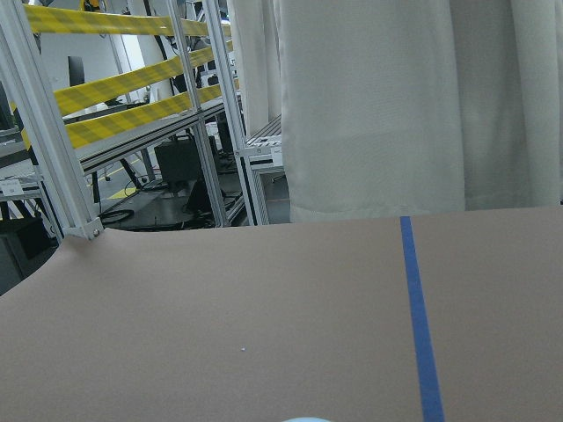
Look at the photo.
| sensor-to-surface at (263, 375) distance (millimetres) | 264 |
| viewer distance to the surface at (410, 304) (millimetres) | 306 |
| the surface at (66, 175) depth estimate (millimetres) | 485 |
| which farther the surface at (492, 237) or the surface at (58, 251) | surface at (58, 251) |
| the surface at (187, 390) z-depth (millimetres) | 264 |
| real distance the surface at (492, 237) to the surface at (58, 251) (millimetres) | 480 |
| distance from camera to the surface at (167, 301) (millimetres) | 372 |
